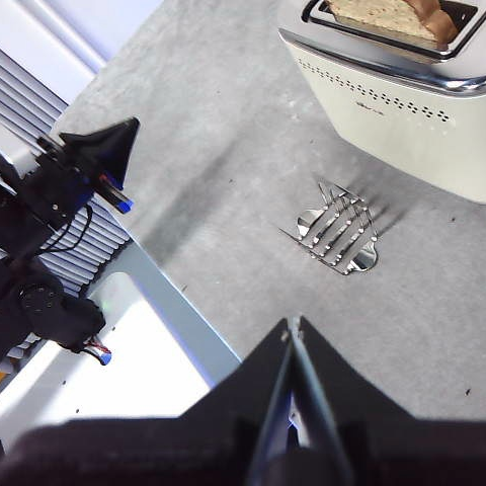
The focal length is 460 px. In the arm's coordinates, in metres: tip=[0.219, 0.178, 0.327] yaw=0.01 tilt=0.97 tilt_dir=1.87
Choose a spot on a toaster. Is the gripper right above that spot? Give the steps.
Toaster: at (478, 113)
Where the gripper would land: (437, 465)
Error right in the image ~ 0.078 m
Error up in the image ~ 0.202 m
Image right, in the arm's axes = (cos(yaw), sin(yaw)) = (cos(0.01), sin(0.01)) = (1.000, 0.010)
Image up, in the arm's axes = (-sin(yaw), cos(yaw)) = (-0.010, 1.000)
Move = error right * image right + error up * image up = 0.078 * (1.000, 0.010) + 0.202 * (-0.010, 1.000) = (0.076, 0.203) m
New position = tip + move = (0.219, 0.178) + (0.076, 0.203) = (0.295, 0.381) m
Length of the move = sqrt(0.076**2 + 0.203**2) = 0.217 m
Lined up (within 0.02 m)? 0.217 >= 0.02, so no
